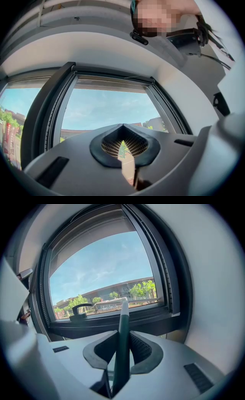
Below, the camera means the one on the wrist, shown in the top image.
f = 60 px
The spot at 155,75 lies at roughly 65.3 centimeters from the camera.
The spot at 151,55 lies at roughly 46.5 centimeters from the camera.
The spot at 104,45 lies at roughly 33.6 centimeters from the camera.
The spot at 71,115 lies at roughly 28.2 centimeters from the camera.
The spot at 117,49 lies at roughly 38.4 centimeters from the camera.
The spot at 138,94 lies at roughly 66.0 centimeters from the camera.
